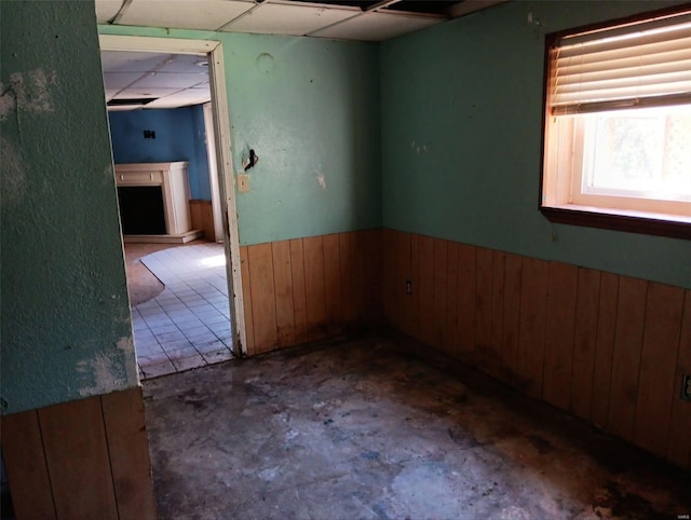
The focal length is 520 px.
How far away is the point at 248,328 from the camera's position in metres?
3.67

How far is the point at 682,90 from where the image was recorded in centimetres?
209

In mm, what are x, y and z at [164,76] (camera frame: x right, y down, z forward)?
(-1691, -1721, 4891)

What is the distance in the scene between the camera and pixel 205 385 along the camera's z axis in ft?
10.7

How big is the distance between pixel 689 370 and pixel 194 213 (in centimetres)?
759

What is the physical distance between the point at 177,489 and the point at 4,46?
187cm

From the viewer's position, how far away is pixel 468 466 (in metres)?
2.37

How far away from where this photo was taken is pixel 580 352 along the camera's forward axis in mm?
2666

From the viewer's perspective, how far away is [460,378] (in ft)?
10.7

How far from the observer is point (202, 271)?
622 cm

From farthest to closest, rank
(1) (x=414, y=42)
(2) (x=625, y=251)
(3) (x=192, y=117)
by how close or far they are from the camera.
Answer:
(3) (x=192, y=117) → (1) (x=414, y=42) → (2) (x=625, y=251)

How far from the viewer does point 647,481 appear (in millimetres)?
2213

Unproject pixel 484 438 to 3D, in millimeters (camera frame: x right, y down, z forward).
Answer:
(684, 881, 2580)

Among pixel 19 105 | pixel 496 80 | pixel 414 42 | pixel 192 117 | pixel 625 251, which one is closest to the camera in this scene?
pixel 19 105

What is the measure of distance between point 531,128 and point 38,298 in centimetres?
241

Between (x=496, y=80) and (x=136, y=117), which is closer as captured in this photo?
(x=496, y=80)

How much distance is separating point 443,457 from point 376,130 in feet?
7.92

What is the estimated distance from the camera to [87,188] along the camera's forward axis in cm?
123

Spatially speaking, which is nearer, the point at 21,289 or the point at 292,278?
the point at 21,289

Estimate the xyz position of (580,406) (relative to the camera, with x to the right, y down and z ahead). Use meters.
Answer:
(1.21, 0.76, 2.71)

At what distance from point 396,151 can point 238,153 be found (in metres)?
1.14

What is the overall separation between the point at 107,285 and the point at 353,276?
2817 millimetres
